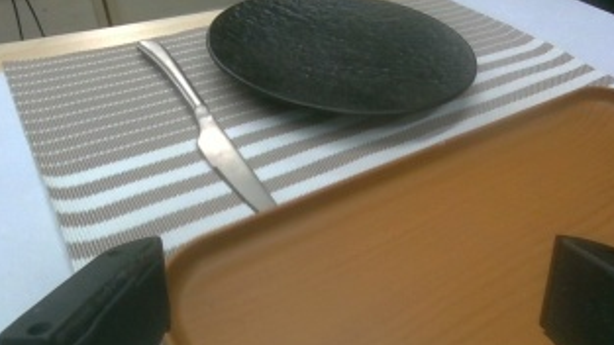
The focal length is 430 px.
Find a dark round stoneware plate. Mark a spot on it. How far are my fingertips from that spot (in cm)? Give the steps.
Where the fingertips would meet: pixel (350, 255), depth: about 11.4 cm
Dark round stoneware plate: pixel (344, 53), depth: about 34.1 cm
Ahead = object depth - fingertip depth = 34.1 - 11.4 = 22.7 cm
Right of the fingertips: about 1.5 cm
Down from the fingertips: about -14.7 cm
Straight-line distance = sqrt(ahead^2 + right^2 + down^2) = sqrt(22.7^2 + 1.5^2 + (-14.7)^2) = 27.1 cm
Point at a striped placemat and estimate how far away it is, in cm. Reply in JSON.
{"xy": [132, 183], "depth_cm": 23.6}
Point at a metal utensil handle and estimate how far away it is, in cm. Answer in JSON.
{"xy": [150, 48], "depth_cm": 33.2}
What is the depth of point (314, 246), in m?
0.213
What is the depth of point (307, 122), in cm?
29.1
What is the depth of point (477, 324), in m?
0.192
